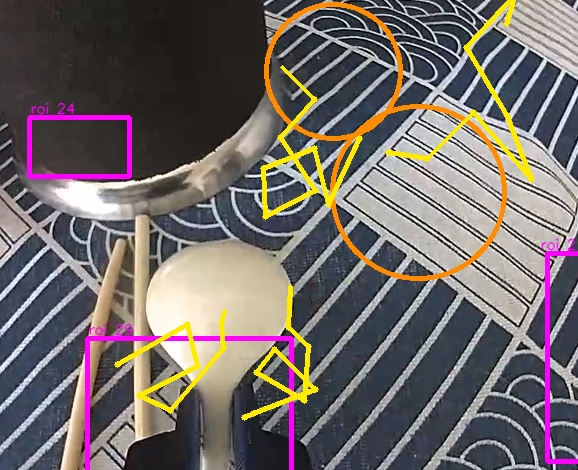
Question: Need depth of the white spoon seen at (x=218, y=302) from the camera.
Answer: ~12.8 cm.

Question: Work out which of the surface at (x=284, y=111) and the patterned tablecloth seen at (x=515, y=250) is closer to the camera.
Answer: The patterned tablecloth seen at (x=515, y=250).

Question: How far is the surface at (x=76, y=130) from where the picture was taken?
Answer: ~12.9 cm.

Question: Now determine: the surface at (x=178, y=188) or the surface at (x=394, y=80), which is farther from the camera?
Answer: The surface at (x=394, y=80).

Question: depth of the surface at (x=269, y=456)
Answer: ~8.8 cm.

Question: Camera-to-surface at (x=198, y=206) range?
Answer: ~15.9 cm.

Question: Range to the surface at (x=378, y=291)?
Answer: ~14.3 cm.

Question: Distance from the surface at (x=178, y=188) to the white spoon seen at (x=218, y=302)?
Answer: ~4.7 cm.

